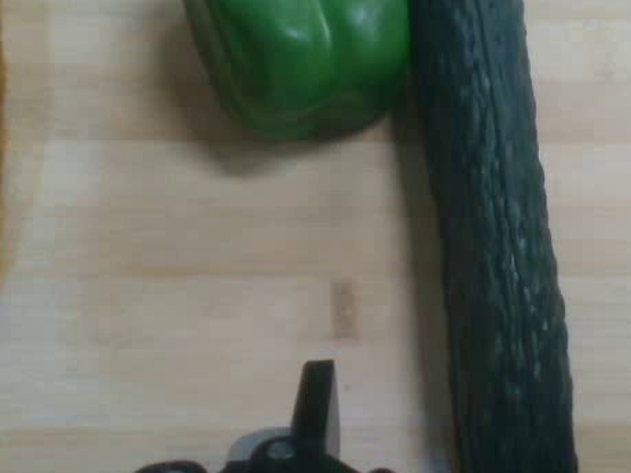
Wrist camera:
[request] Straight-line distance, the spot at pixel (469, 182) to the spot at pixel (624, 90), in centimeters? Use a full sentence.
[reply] The segment joining the spot at pixel (469, 182) and the spot at pixel (624, 90) has a length of 8.8 cm.
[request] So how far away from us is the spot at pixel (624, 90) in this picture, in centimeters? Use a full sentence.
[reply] The camera sees the spot at pixel (624, 90) at a depth of 29.2 cm.
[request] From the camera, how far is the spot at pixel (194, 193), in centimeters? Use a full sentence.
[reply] Seen from the camera, the spot at pixel (194, 193) lies at a depth of 28.1 cm.
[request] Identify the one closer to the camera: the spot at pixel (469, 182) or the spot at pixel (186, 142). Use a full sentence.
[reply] The spot at pixel (469, 182) and the spot at pixel (186, 142) differ in depth, and the closer of them is the spot at pixel (469, 182).
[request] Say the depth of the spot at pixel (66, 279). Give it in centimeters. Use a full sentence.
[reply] By my estimate, the spot at pixel (66, 279) is 27.3 cm from the camera.
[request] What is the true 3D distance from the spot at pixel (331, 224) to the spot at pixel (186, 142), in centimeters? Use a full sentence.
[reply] Between the spot at pixel (331, 224) and the spot at pixel (186, 142), the distance is 5.8 cm.
